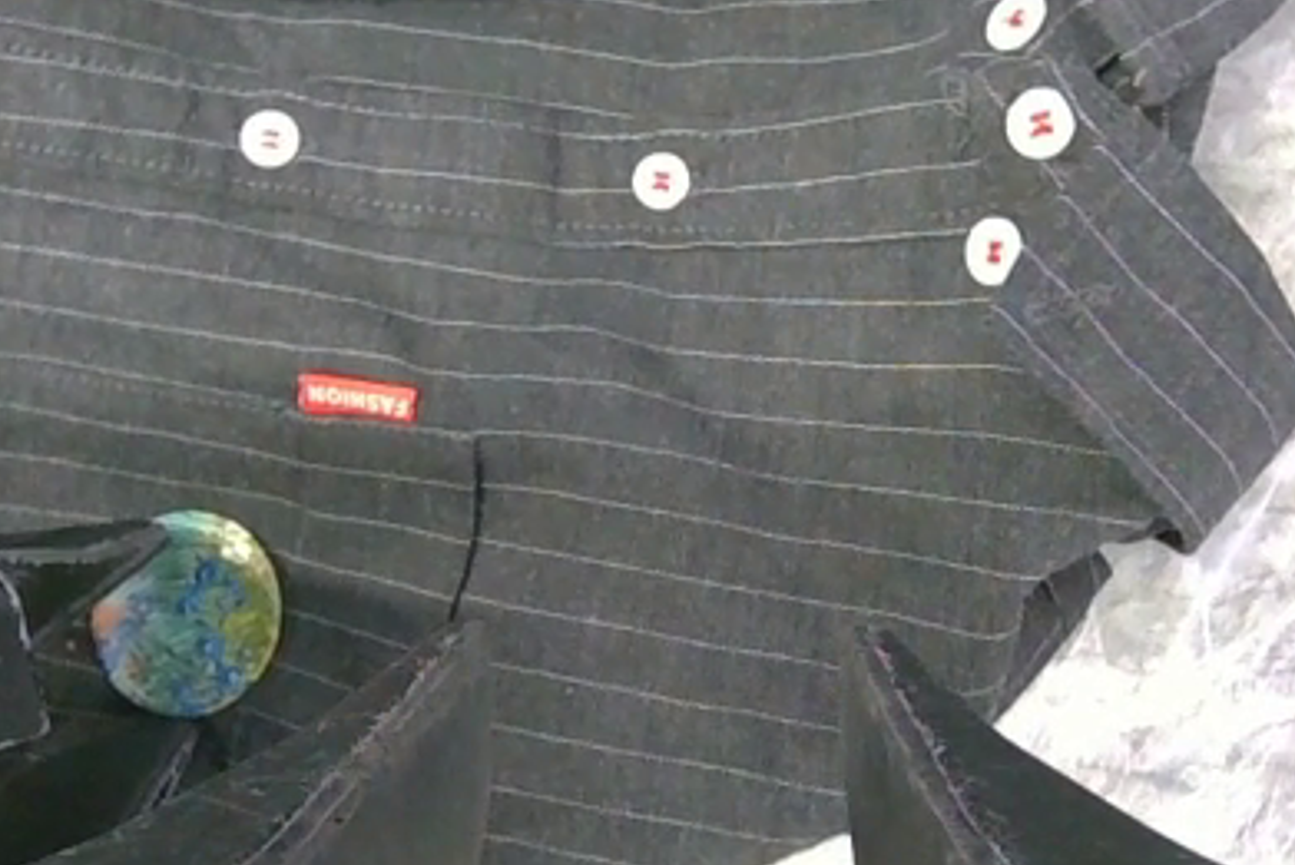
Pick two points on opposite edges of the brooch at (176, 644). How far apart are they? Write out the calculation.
True size ≈ 4.3 cm
Edges: (134, 704), (254, 534)
Apparent size = √((254 − 134)² + (704 − 534)²) = 208 px
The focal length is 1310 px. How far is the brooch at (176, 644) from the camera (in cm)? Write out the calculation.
Depth = focal length × true size ÷ apparent size = 1310 × 4.3 ÷ 208 = 27.1 cm
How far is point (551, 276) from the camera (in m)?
0.269
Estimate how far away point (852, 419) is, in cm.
26.4
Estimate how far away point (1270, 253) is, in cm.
27.5
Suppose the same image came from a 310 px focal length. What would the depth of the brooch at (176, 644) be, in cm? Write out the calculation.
Depth = focal length × true size ÷ apparent size = 310 × 4.3 ÷ 208 = 6.4 cm
